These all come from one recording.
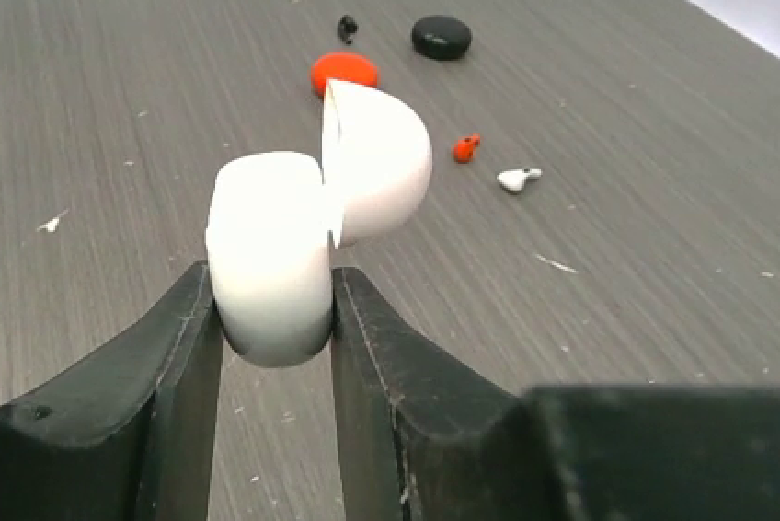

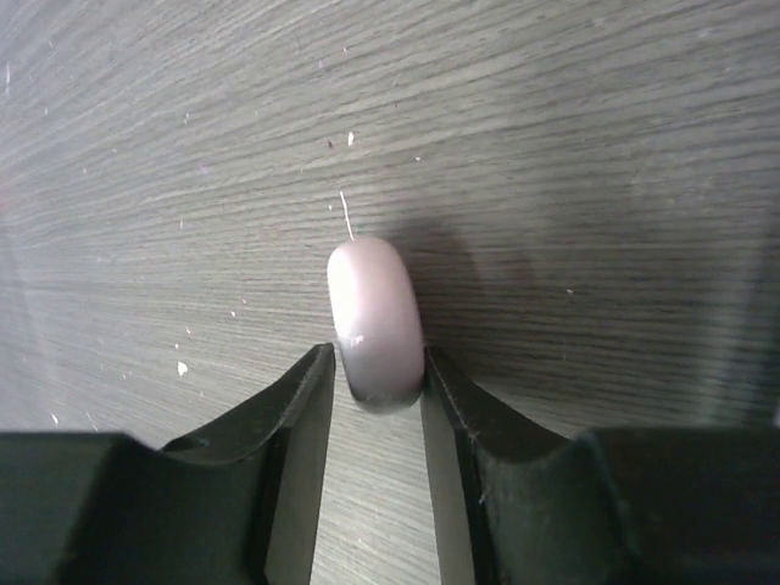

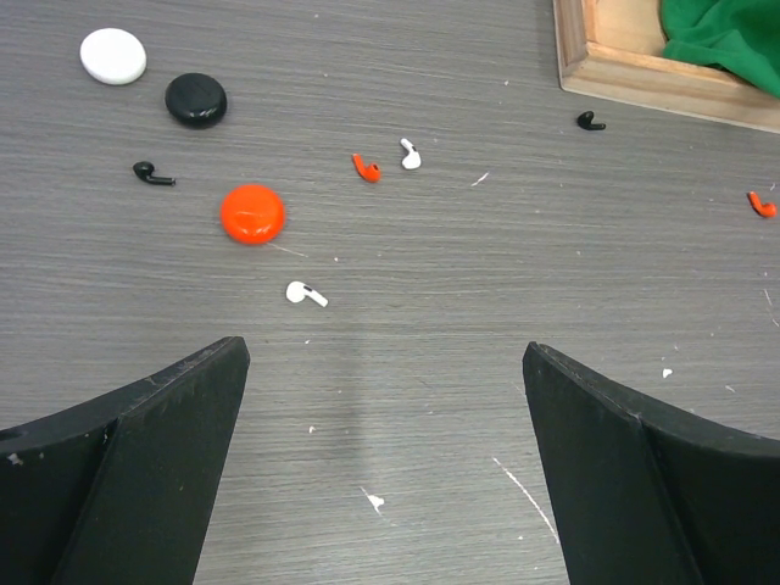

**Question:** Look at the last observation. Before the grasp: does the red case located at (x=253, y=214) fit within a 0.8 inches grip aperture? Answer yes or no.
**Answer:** No

